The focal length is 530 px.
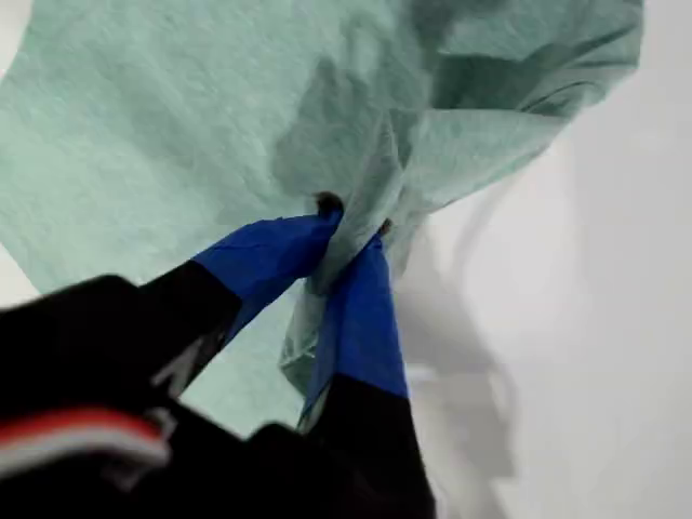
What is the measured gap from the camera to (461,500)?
0.859 ft

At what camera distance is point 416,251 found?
0.709 feet

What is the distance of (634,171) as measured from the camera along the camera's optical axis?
0.181 metres

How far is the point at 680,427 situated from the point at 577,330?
0.058 m

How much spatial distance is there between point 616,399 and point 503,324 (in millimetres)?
54

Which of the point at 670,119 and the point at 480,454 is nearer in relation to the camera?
the point at 670,119

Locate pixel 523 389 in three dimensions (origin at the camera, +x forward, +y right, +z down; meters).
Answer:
(0.225, 0.077, 0.055)

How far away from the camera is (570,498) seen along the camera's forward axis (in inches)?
9.43

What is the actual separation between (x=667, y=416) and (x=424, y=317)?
0.102 meters

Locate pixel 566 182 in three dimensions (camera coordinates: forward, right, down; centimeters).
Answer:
(18.8, 7.9, -2.7)

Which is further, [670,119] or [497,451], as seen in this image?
[497,451]

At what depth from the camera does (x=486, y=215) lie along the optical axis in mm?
201

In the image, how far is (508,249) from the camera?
20.4 cm

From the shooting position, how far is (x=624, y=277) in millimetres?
195

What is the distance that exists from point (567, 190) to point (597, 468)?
0.125 m

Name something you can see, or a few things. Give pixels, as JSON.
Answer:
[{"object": "tshirt", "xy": [142, 142]}]

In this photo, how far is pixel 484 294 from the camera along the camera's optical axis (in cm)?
21.4
